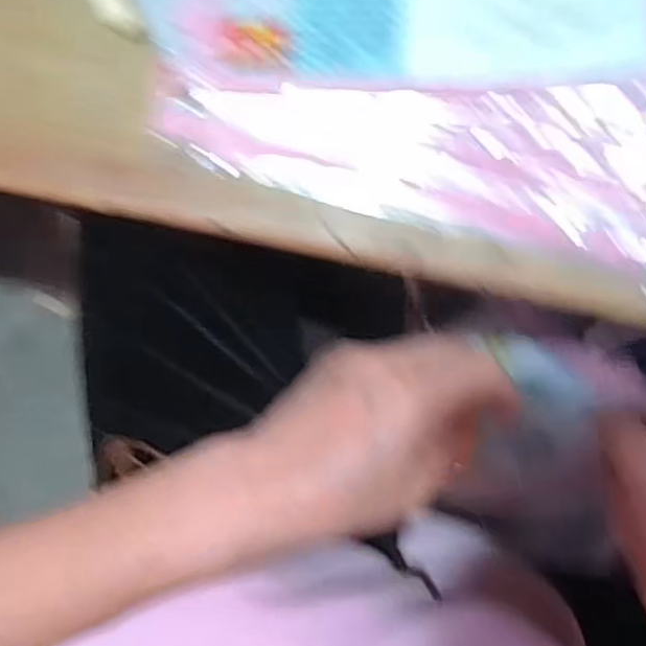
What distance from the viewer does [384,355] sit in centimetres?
31.3

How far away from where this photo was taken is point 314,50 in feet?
1.053

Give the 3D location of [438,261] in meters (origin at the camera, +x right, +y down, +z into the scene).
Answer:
(0.053, -0.029, 0.318)

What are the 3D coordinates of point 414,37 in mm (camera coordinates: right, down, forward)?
(43, -136, 318)

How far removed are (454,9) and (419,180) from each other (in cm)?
8.3

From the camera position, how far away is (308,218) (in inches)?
12.78

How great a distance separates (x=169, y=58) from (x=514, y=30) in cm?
16.3

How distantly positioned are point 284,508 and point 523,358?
0.748 ft

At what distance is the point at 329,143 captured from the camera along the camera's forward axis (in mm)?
323

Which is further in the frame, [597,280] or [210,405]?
[210,405]

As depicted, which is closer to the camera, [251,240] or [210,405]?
[251,240]

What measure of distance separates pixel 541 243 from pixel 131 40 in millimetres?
217

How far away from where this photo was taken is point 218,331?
46.1 cm

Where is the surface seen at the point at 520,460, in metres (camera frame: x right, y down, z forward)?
(0.105, 0.071, 0.376)

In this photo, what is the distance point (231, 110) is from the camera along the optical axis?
325mm

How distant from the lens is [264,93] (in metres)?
0.324

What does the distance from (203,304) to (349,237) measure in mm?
171

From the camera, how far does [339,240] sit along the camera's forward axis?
1.057ft

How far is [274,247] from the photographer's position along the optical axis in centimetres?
32.9
